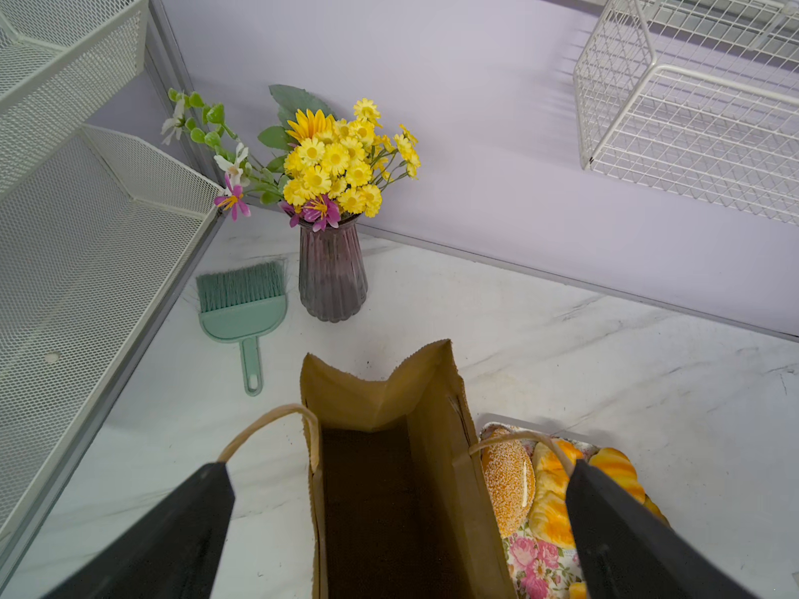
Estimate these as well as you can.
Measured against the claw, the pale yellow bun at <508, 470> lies right.
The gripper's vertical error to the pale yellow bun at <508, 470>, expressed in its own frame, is 27.5 cm down.
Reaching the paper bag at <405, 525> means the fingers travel 0.8 cm to the left, 32.0 cm down and 17.8 cm forward.
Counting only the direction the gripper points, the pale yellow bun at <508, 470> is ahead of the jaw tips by 21.2 cm.
